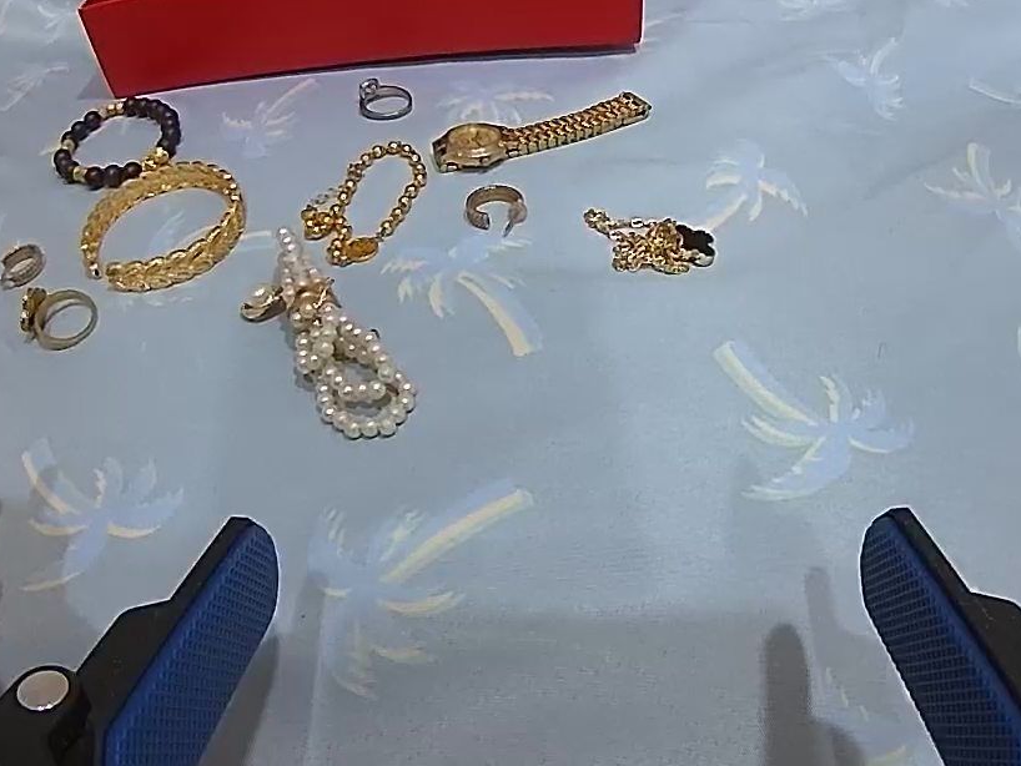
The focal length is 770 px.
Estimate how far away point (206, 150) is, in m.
0.26
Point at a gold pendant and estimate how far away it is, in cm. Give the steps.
Location: (655, 241)
Endpoints: (608, 240), (715, 254)
Size in pixels = sqrt((715 - 608)^2 + (254 - 240)^2) = 108 px
True size ≈ 3.1 cm
Distance = focal length * true size / size in pixels = 770 * 3.1 / 108 = 22.1 cm
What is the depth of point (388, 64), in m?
0.30
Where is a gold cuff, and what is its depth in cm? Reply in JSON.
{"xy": [169, 228], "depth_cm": 22.7}
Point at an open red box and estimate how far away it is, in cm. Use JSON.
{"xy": [368, 10], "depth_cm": 28.1}
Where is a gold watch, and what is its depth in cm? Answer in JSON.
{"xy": [537, 135], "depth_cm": 26.0}
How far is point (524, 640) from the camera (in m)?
0.14
